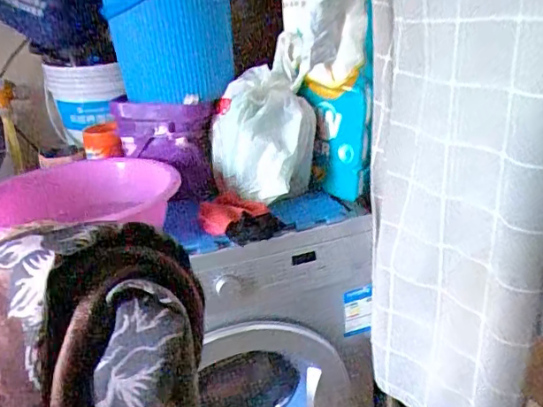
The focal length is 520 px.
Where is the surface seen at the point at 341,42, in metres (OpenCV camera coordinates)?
(0.123, -0.281, 0.913)

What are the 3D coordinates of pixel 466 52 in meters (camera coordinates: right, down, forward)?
(0.256, -0.198, 0.685)

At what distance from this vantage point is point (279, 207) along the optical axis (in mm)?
949

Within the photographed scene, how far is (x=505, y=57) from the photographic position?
2.065ft

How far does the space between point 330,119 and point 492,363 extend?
50.6cm

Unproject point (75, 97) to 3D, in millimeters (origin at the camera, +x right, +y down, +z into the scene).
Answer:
(-448, -241, 1190)

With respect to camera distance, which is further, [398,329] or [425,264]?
[398,329]

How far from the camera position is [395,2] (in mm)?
873

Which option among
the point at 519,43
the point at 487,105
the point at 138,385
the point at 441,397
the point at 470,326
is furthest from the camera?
the point at 441,397

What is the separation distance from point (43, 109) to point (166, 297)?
1040 millimetres

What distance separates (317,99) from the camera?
0.997 m

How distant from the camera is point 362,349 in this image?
1047 millimetres

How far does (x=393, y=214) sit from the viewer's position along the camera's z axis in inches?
35.81

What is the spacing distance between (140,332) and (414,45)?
721 mm

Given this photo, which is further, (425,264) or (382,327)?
(382,327)

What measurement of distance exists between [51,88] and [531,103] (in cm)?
100.4

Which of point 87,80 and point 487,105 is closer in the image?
point 487,105

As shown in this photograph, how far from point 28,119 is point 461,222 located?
3.151 feet

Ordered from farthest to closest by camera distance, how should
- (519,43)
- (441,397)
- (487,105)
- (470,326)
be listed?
(441,397), (470,326), (487,105), (519,43)

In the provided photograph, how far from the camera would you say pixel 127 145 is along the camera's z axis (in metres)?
1.022

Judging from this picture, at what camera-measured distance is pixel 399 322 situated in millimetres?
924

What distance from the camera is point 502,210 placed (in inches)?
27.33

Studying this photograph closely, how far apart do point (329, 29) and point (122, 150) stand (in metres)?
0.468
